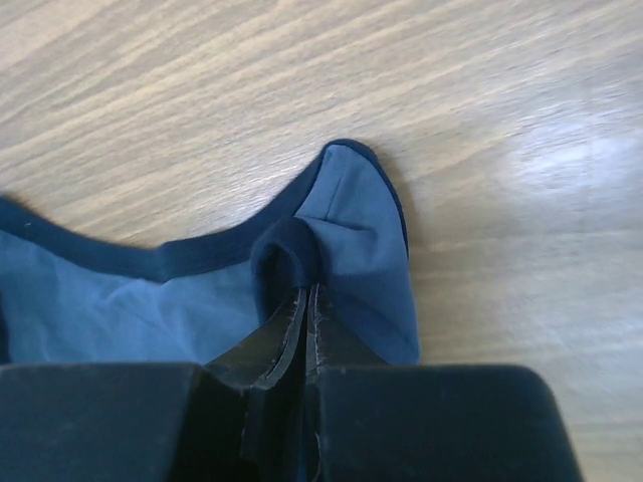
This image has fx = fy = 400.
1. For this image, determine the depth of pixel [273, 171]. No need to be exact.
16 cm
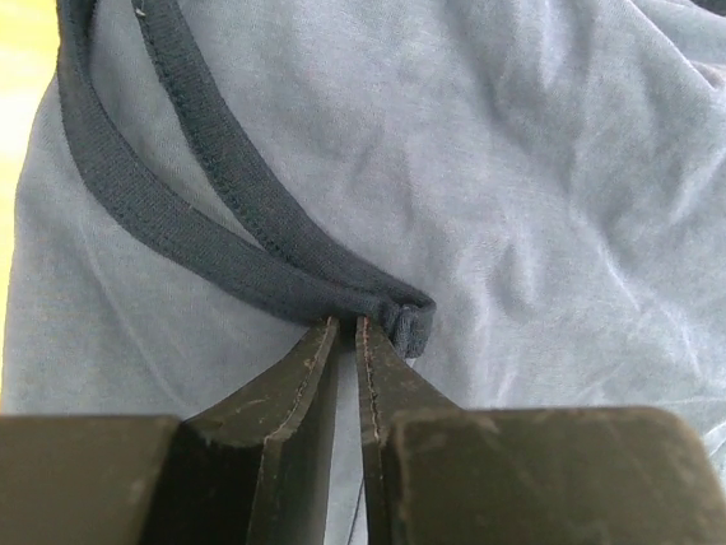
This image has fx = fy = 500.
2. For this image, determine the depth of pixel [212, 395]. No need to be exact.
9 cm
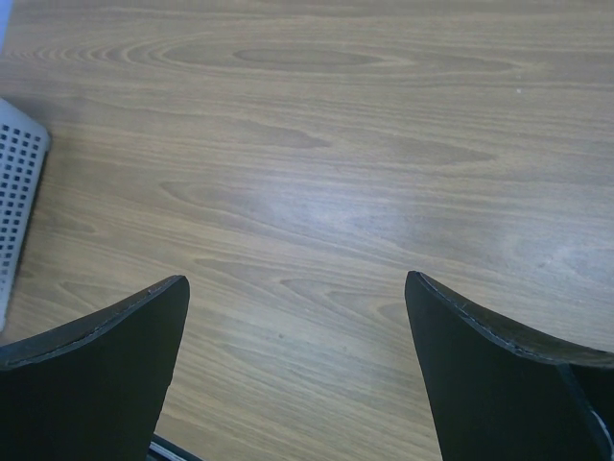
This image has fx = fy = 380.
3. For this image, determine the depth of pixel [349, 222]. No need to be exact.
32 cm
